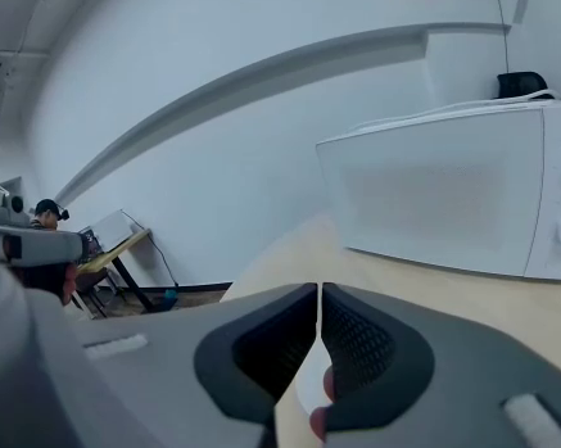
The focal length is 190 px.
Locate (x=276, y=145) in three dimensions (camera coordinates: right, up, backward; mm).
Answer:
(-35, 474, -1131)

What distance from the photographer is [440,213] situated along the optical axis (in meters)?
0.223

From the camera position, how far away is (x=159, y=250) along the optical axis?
1.802 m

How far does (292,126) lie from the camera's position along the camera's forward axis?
105.7 centimetres

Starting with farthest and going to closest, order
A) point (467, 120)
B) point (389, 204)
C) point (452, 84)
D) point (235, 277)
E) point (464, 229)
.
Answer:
point (235, 277) → point (452, 84) → point (389, 204) → point (464, 229) → point (467, 120)

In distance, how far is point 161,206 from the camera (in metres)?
1.559

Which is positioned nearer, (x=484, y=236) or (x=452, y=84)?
(x=484, y=236)

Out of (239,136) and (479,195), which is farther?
(239,136)

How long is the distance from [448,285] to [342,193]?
25.5cm

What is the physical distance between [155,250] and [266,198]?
130.0 centimetres

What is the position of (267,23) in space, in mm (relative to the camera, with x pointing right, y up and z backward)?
(-127, 1013, -700)

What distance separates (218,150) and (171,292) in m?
1.572

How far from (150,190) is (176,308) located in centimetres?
108.3

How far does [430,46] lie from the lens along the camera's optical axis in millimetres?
579

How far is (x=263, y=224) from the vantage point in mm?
1396

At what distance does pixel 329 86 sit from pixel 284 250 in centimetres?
95.1

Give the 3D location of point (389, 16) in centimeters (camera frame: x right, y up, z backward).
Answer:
(49.3, 103.2, -52.5)

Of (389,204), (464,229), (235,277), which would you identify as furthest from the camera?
(235,277)

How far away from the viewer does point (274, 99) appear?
1.011 m

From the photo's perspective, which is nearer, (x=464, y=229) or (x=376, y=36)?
(x=464, y=229)

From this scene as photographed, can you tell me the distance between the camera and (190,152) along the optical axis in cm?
128.5

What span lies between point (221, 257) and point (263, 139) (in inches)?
39.69

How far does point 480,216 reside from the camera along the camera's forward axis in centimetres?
17.6
